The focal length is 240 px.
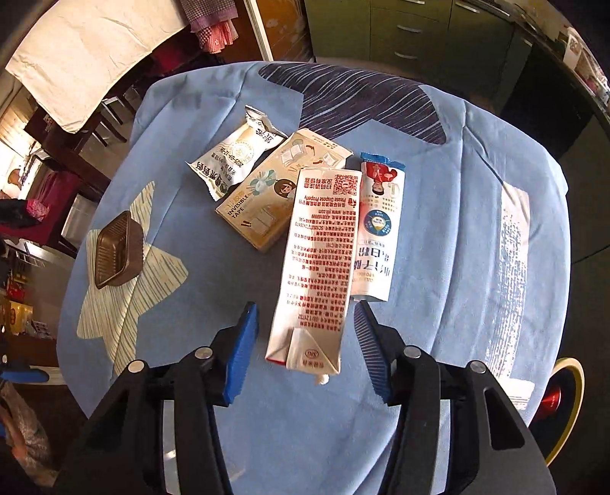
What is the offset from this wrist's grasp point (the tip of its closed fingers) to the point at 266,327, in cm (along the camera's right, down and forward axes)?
(-2.7, 1.9, 3.5)

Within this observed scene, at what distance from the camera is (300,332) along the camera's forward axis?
0.358ft

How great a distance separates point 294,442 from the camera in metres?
0.134

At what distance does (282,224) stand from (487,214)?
179mm

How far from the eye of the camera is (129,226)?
179 millimetres

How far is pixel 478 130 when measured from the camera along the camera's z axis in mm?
165

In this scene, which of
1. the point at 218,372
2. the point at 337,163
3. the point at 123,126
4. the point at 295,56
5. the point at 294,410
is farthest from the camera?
the point at 123,126

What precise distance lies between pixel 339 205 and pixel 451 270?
0.106 meters

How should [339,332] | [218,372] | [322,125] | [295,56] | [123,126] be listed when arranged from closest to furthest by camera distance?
[218,372]
[339,332]
[322,125]
[295,56]
[123,126]

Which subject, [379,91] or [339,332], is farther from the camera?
[379,91]

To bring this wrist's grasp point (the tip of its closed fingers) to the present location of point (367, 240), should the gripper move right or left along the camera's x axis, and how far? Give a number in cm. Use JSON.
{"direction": "right", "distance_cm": 3.9}

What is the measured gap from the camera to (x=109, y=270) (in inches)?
7.63

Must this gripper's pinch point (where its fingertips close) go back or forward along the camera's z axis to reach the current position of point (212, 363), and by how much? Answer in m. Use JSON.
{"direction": "back", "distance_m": 0.057}

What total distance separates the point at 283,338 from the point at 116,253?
0.765ft

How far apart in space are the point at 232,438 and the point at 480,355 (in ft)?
0.683

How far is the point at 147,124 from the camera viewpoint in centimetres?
28.2

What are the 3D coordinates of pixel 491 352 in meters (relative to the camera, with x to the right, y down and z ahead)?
(0.151, 0.081, 0.128)

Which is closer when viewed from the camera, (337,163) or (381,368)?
(381,368)

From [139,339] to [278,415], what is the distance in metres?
0.149

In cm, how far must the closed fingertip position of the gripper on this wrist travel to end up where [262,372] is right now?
6.6

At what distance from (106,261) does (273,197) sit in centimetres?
20.3

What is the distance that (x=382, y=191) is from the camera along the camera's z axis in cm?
15.9

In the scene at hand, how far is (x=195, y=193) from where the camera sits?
21.0 cm

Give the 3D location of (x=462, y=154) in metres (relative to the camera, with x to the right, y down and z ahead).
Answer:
(0.153, -0.093, 0.172)

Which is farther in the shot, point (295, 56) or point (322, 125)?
point (295, 56)

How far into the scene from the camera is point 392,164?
0.179 metres

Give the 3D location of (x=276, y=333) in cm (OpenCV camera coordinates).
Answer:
(-1.2, 4.0, 11.0)
